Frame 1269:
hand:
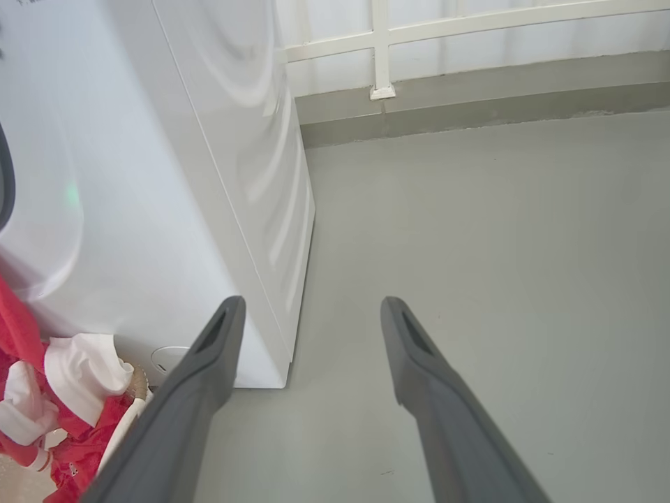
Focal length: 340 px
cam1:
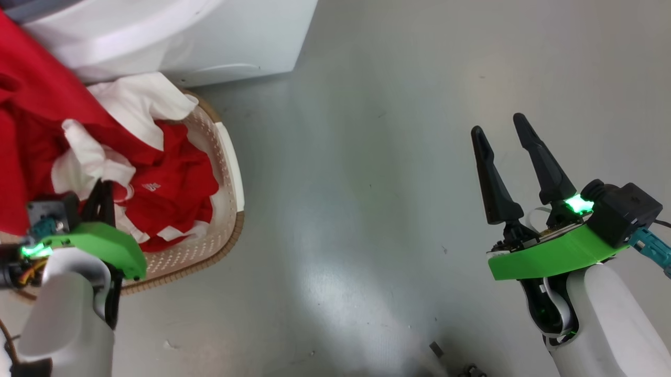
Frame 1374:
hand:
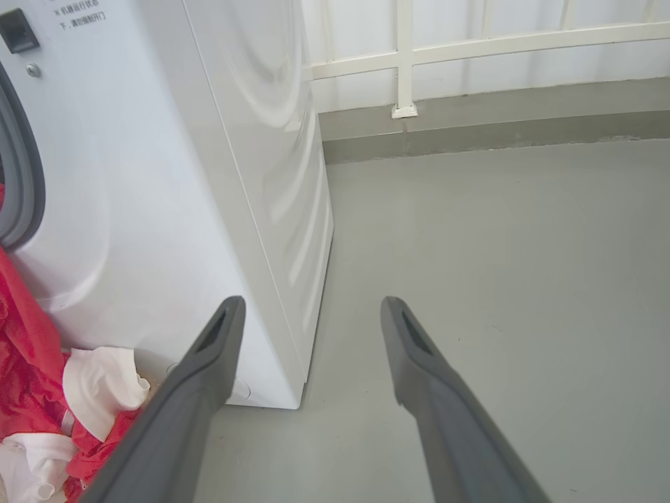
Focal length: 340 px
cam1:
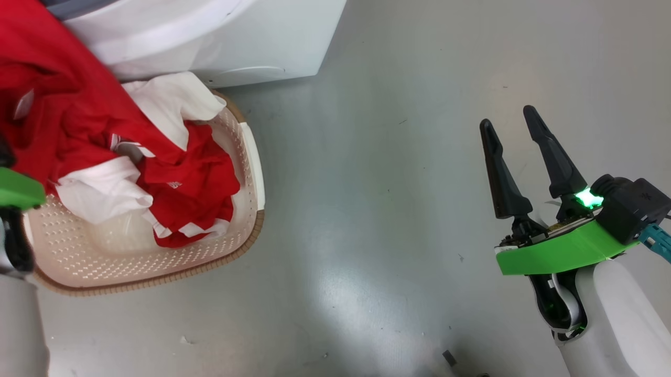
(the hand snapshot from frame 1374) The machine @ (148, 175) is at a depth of 21.6 cm.
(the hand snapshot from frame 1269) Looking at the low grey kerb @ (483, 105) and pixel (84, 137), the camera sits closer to pixel (84, 137).
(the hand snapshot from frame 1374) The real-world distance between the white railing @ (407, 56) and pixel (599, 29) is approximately 43.7 cm.
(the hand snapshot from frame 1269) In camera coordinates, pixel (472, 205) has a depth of 66.6 cm.
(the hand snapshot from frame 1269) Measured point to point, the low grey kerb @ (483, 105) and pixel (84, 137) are 87.3 cm apart.
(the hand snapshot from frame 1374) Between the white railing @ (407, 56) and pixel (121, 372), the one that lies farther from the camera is the white railing @ (407, 56).
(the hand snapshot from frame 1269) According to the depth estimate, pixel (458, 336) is 46.9 cm from the camera.
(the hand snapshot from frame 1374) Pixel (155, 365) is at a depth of 38.9 cm.
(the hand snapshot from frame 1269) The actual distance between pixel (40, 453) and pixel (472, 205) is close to 71.2 cm.
